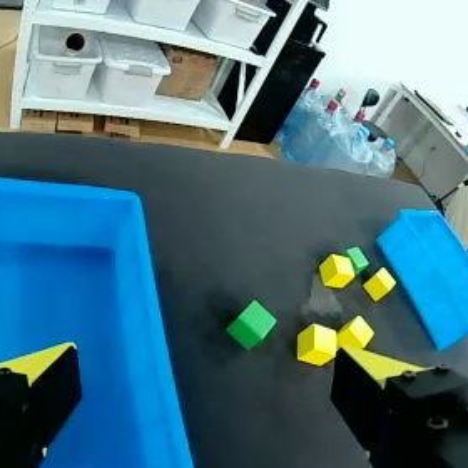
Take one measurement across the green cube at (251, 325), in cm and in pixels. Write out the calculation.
True size ~ 3.9 cm
Endpoints: (236, 340), (266, 311)
Size in pixels = sqrt((266 - 236)**2 + (340 - 311)**2) = 42 px
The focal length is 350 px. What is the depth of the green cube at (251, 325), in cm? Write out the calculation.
Depth = focal length * true size / size in pixels = 350 * 3.9 / 42 = 32.5 cm
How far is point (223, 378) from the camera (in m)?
0.288
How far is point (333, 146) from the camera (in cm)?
171.6
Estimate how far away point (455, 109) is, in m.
2.625
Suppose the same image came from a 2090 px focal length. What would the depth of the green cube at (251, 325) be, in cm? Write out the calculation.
Depth = focal length * true size / size in pixels = 2090 * 3.9 / 42 = 194.1 cm
